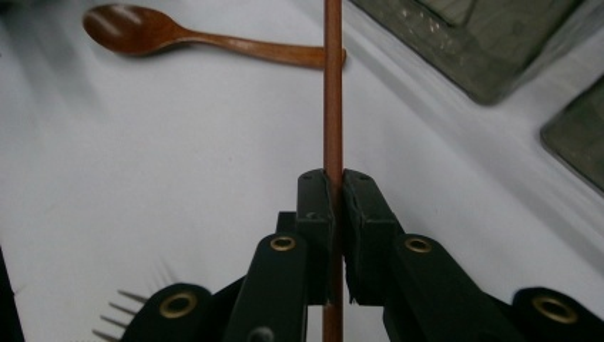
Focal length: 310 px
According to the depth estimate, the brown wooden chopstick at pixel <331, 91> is 10.2 cm from the camera.
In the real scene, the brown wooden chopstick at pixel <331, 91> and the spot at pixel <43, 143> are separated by 20.2 cm, point to point.
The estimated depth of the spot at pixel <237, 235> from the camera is 15.8 cm.
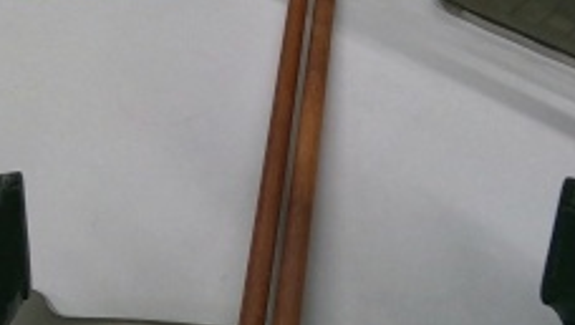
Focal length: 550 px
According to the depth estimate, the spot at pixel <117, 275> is 14.5 cm from the camera.
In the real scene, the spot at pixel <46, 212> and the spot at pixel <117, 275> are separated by 3.3 cm, point to point.
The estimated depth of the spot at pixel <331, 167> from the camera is 16.9 cm.
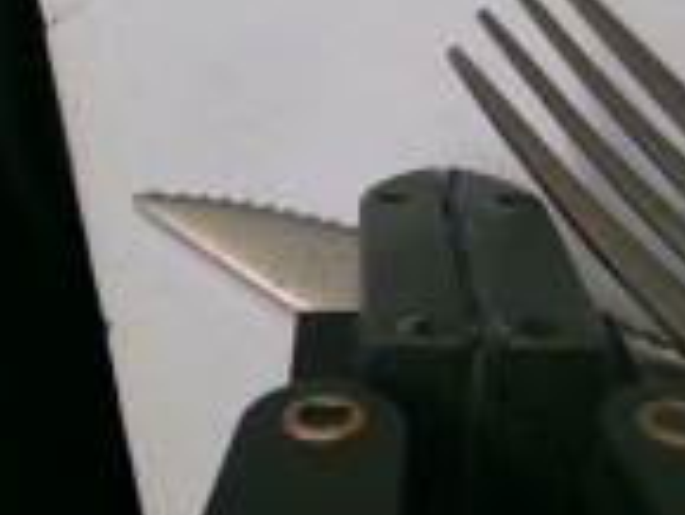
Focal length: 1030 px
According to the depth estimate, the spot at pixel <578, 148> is 11.8 cm from the camera.
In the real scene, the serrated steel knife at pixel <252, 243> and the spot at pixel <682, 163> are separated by 5.1 cm, point to point.
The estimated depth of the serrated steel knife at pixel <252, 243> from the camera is 12.6 cm.
